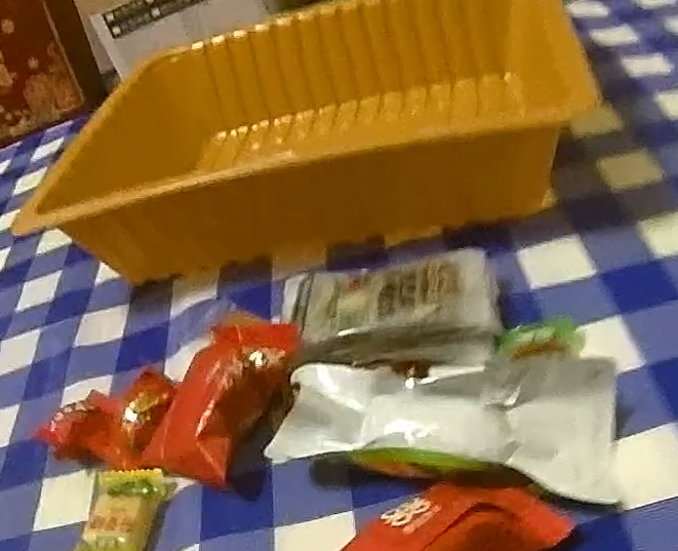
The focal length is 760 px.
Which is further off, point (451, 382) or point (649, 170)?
point (649, 170)
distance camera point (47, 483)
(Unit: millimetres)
about 306 millimeters
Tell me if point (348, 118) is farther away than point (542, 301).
yes
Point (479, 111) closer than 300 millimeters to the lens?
no
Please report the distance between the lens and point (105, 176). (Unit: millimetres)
about 420 millimeters
